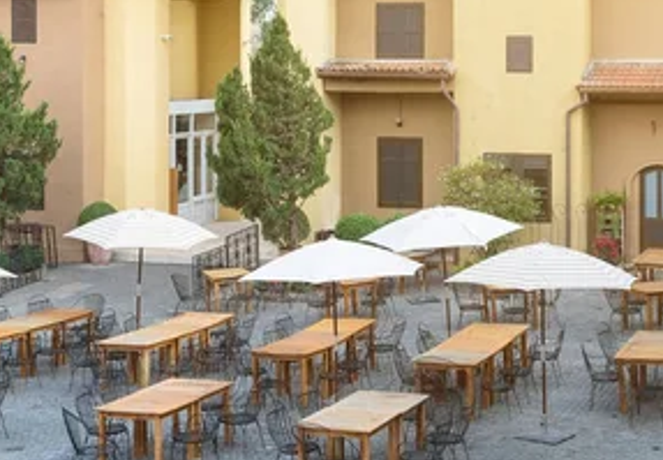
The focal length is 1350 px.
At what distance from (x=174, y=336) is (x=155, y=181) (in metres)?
15.0

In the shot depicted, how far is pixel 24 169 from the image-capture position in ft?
93.1

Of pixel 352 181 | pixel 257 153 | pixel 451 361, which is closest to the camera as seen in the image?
pixel 451 361

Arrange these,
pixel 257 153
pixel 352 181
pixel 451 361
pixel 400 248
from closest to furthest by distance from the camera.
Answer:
pixel 451 361, pixel 400 248, pixel 257 153, pixel 352 181

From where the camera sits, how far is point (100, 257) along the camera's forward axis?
31625 mm

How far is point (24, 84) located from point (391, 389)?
14287 mm

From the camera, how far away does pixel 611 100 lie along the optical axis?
1177 inches

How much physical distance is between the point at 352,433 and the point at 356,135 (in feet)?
65.1

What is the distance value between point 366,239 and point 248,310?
404cm

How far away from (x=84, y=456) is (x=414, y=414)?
372 centimetres

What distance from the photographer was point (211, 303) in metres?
24.2

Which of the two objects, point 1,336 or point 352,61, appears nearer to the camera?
point 1,336

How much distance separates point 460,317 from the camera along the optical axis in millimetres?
22667

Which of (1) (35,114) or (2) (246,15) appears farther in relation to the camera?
(2) (246,15)

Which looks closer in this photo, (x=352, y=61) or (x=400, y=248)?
(x=400, y=248)

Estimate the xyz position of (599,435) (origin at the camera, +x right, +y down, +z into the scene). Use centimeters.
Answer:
(313, 239, 1582)

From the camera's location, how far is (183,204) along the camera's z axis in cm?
3537

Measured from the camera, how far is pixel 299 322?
77.4 feet

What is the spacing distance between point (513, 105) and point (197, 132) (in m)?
9.90

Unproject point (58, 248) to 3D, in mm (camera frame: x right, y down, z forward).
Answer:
(-6412, 428, 31863)

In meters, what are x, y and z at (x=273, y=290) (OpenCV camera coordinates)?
(-1.11, 1.15, 25.99)

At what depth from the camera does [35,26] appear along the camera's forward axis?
32144 millimetres

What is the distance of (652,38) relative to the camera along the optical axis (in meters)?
29.9
